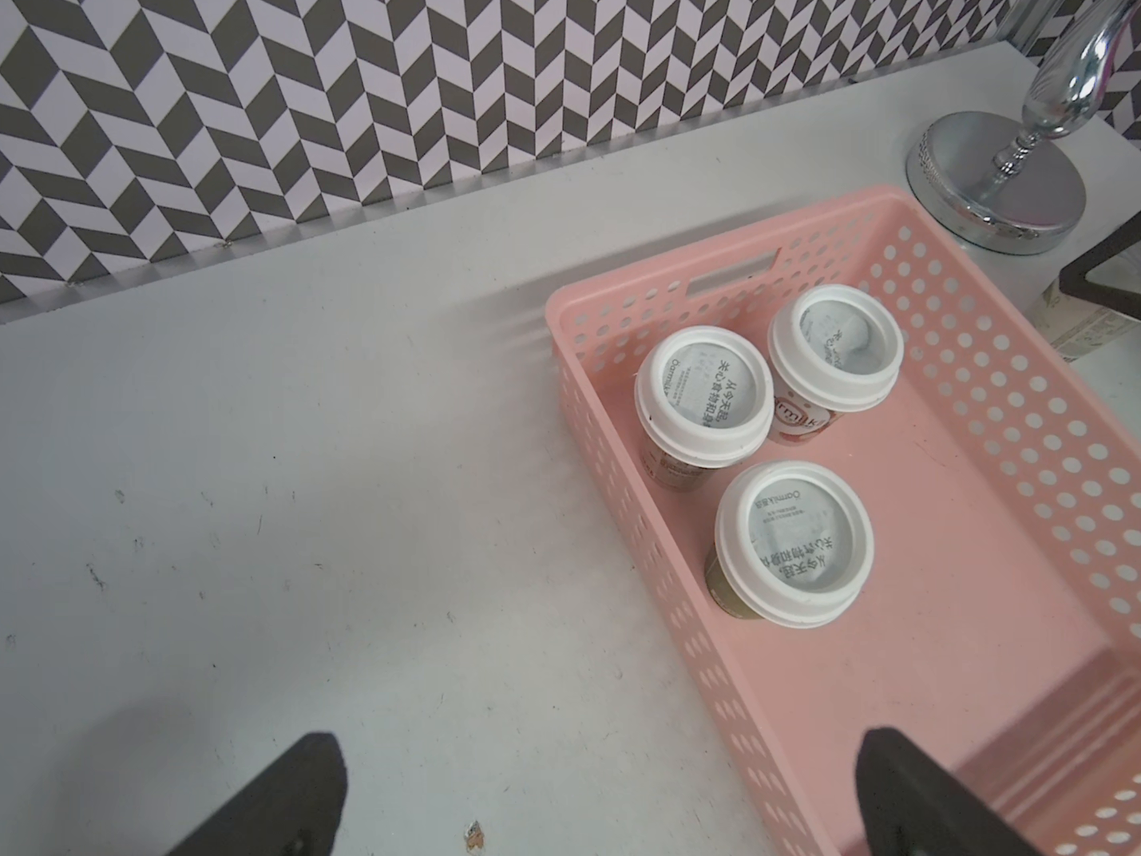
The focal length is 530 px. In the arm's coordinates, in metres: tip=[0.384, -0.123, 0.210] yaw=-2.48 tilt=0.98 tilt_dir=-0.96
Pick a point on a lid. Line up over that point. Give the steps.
Lid: pixel (706, 379)
Spot straight below the gripper: (536, 749)
Offset right in the image ≈ 0.084 m
Offset up in the image ≈ 0.162 m
Image right, in the arm's axes = (cos(yaw), sin(yaw)) = (cos(-2.48), sin(-2.48)) = (-0.789, -0.614)
Image up, in the arm's axes = (-sin(yaw), cos(yaw)) = (0.614, -0.789)
Move = offset right · image right + offset up · image up = 0.084 · (-0.789, -0.614) + 0.162 · (0.614, -0.789) = (0.033, -0.179) m
Target = tip + move = (0.384, -0.123) + (0.033, -0.179) = (0.417, -0.302) m
Length of the move = √(0.033² + (-0.179)²) = 0.182 m
Already lined up (within 0.02 m)? 0.182 ≥ 0.02, so no
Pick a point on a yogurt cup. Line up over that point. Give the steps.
Yogurt cup: pixel (833, 336)
Spot straight below the gripper: (536, 749)
Offset right in the image ≈ 0.165 m
Offset up in the image ≈ 0.197 m
Image right, in the arm's axes = (cos(yaw), sin(yaw)) = (cos(-2.48), sin(-2.48)) = (-0.789, -0.614)
Image up, in the arm's axes = (-sin(yaw), cos(yaw)) = (0.614, -0.789)
Move = offset right · image right + offset up · image up = 0.165 · (-0.789, -0.614) + 0.197 · (0.614, -0.789) = (-0.009, -0.257) m
Target = tip + move = (0.384, -0.123) + (-0.009, -0.257) = (0.375, -0.380) m
Length of the move = √((-0.009)² + (-0.257)²) = 0.257 m
Already lined up (within 0.02 m)? 0.257 ≥ 0.02, so no
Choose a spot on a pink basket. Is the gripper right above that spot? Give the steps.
Pink basket: pixel (1063, 632)
Spot straight below the gripper: (536, 749)
Offset right in the image ≈ 0.308 m
Offset up in the image ≈ 0.057 m
Image right, in the arm's axes = (cos(yaw), sin(yaw)) = (cos(-2.48), sin(-2.48)) = (-0.789, -0.614)
Image up, in the arm's axes = (-sin(yaw), cos(yaw)) = (0.614, -0.789)
Move = offset right · image right + offset up · image up = 0.308 · (-0.789, -0.614) + 0.057 · (0.614, -0.789) = (-0.208, -0.234) m
Target = tip + move = (0.384, -0.123) + (-0.208, -0.234) = (0.176, -0.357) m
Length of the move = √((-0.208)² + (-0.234)²) = 0.313 m
Lined up (within 0.02 m)? 0.313 ≥ 0.02, so no
